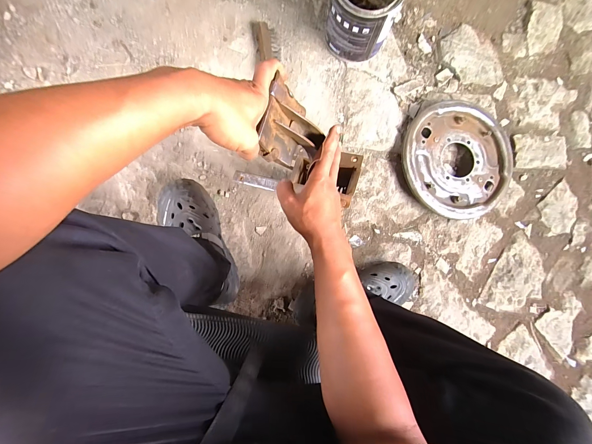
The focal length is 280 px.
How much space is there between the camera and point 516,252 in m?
0.73

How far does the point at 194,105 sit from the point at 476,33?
89.8cm

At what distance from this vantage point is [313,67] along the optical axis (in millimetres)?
682

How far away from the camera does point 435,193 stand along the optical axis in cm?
68.3

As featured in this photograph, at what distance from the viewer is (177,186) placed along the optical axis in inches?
22.24

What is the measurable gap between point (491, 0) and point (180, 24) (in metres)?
0.83

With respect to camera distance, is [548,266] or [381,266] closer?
[381,266]

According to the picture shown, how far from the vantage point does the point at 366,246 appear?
682 millimetres

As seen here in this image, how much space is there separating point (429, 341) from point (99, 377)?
374mm

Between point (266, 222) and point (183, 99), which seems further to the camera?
point (266, 222)

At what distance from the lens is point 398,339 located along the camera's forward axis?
0.40m

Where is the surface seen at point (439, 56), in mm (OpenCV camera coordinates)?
(389, -450, 749)

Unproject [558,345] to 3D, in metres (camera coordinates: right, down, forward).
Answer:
(0.709, 0.333, 0.726)

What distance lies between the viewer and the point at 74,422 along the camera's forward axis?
20.3cm

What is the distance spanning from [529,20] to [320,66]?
622 millimetres

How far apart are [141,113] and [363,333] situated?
291mm

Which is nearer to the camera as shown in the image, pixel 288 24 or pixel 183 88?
pixel 183 88

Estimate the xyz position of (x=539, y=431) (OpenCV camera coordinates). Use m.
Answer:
(0.219, 0.189, 0.242)

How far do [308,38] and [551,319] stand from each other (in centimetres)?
97.6

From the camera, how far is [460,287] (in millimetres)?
708

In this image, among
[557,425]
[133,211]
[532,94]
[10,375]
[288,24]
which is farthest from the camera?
[532,94]

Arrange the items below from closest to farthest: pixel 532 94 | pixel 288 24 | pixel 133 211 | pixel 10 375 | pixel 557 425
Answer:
pixel 10 375, pixel 557 425, pixel 133 211, pixel 288 24, pixel 532 94

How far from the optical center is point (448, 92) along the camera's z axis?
743 millimetres
